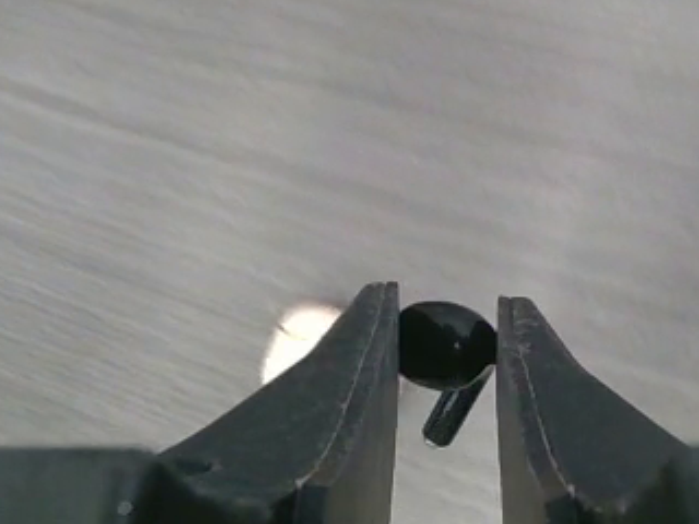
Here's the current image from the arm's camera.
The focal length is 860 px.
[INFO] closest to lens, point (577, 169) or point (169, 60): point (577, 169)
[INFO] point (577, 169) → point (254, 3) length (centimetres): 16.2
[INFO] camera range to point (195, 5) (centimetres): 39.0
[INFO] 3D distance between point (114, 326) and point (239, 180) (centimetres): 8.4
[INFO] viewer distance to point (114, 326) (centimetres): 38.8
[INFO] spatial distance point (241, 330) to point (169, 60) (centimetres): 12.7
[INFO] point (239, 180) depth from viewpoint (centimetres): 37.4
